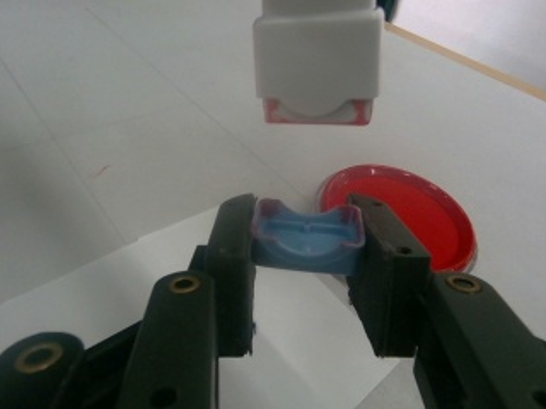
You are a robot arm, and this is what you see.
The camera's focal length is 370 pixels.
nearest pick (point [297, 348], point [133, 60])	point [297, 348]
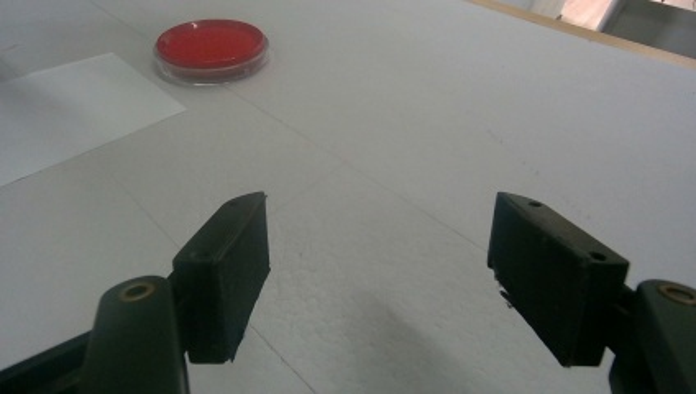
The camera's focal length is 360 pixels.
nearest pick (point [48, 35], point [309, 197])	point [309, 197]
